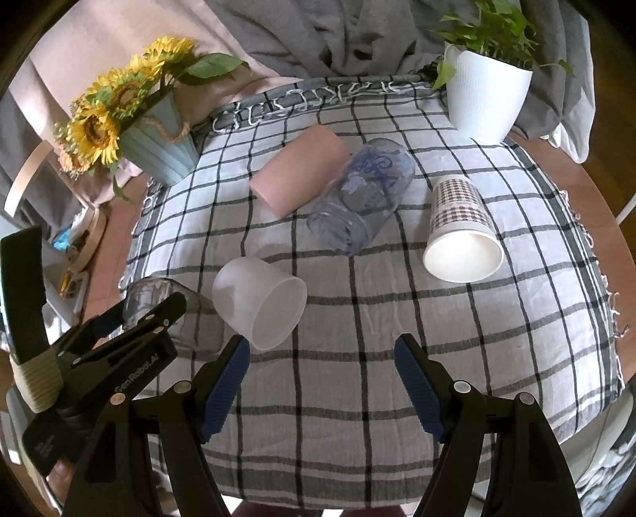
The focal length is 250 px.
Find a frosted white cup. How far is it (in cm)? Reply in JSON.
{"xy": [257, 298], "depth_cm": 16.9}
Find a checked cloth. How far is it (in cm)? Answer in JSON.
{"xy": [323, 428], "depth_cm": 17.9}
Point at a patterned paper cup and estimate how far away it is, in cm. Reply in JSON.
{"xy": [464, 252], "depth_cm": 18.1}
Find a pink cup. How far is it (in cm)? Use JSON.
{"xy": [299, 173], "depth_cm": 24.0}
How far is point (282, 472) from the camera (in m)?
0.164
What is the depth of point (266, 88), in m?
0.381
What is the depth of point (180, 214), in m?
0.330
